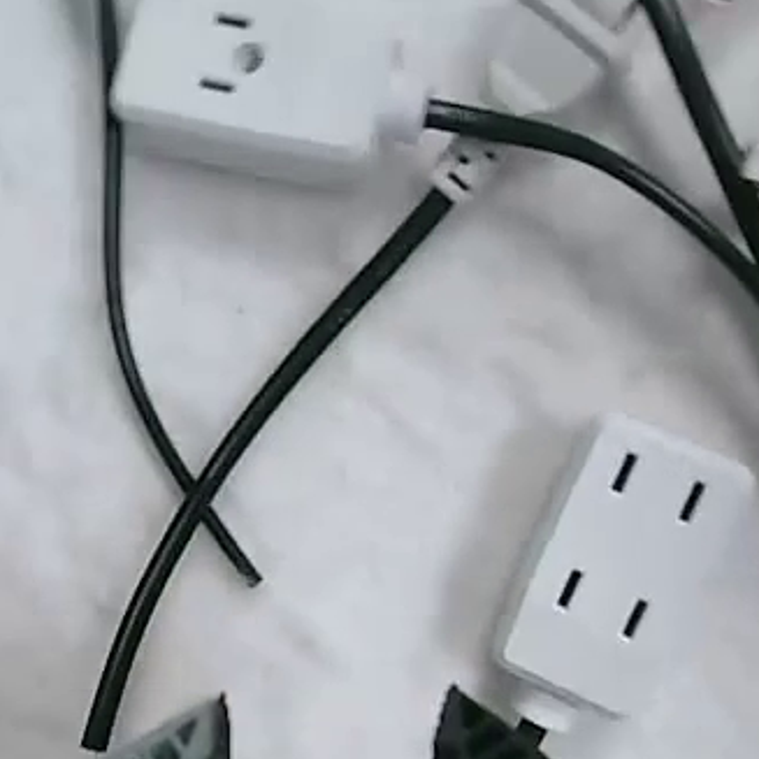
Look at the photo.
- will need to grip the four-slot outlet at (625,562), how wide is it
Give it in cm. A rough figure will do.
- 3 cm
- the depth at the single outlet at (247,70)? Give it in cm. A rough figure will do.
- 19 cm
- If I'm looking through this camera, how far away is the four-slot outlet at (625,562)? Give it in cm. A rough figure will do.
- 19 cm
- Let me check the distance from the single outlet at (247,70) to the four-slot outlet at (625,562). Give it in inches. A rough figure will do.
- 4 in
